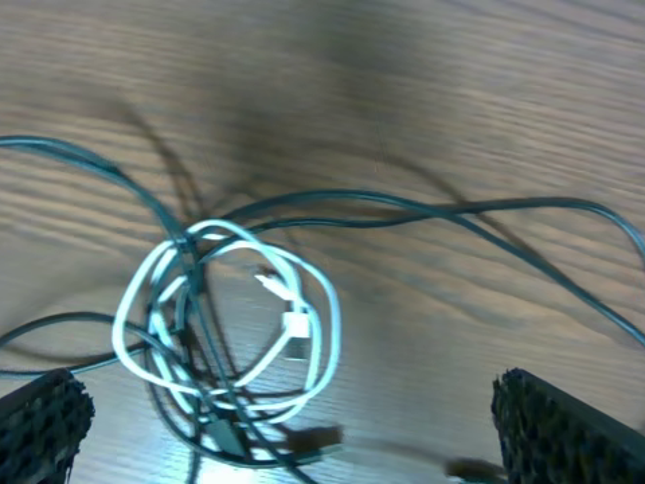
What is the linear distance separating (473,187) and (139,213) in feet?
0.672

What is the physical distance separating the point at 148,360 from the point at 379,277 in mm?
146

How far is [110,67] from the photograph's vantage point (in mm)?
264

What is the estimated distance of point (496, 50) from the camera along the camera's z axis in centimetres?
28.3

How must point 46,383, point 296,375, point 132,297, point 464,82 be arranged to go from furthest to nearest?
point 464,82 → point 296,375 → point 132,297 → point 46,383

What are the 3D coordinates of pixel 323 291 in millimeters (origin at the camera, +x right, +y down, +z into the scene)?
(0, 29, 262)

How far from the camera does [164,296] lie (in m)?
0.247

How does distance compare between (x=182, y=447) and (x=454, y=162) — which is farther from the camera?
(x=454, y=162)

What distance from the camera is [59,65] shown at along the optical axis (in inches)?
10.29

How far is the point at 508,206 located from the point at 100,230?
24.9 centimetres

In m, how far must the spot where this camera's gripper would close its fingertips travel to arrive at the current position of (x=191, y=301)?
0.170

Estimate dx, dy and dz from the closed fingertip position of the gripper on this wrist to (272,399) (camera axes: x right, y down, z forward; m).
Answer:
(-0.022, 0.059, 0.160)

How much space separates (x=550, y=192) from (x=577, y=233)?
0.029m

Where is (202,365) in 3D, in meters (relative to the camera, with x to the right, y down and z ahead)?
(-0.071, 0.072, 0.252)

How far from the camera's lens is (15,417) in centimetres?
7.0

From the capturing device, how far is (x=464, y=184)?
0.899 ft

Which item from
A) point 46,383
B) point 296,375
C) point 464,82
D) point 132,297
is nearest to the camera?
point 46,383

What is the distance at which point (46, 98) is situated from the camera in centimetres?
25.9

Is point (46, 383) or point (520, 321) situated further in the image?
point (520, 321)

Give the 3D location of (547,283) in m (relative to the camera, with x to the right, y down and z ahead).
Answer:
(0.135, 0.025, 0.273)

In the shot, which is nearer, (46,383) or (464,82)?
(46,383)

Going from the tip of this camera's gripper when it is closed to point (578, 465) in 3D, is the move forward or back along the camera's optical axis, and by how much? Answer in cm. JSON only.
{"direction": "back", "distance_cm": 2.1}

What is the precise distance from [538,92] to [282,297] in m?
0.205

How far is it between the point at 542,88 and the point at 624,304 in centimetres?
14.2

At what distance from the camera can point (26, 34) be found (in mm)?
261

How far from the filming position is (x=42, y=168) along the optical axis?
0.837ft

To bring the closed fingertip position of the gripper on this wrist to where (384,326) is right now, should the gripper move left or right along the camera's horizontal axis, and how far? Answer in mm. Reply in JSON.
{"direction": "right", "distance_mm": 44}
